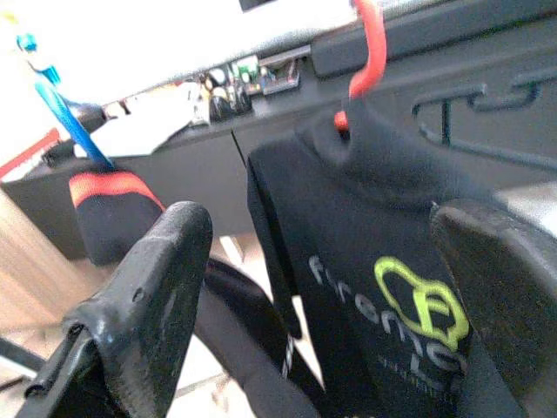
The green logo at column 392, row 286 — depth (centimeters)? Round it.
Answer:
around 26 cm
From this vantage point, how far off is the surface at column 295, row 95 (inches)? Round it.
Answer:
around 34 in
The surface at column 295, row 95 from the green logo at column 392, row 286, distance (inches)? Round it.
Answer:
around 27 in
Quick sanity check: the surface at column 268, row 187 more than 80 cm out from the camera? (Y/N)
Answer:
N
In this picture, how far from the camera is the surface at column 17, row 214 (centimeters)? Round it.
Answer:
around 104 cm
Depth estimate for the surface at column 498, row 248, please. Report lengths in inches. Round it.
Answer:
around 3 in
